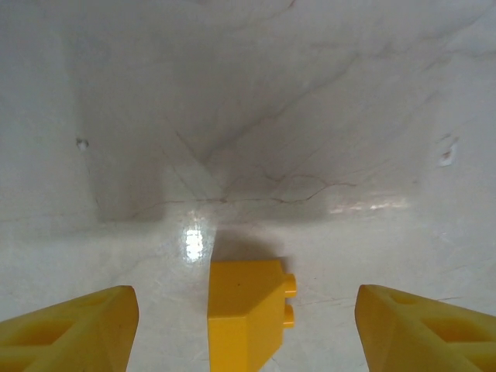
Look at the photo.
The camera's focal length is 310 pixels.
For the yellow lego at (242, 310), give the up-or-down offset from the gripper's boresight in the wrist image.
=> Jog 0.3 inches down.
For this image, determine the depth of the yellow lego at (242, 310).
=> The depth is 3.9 inches.
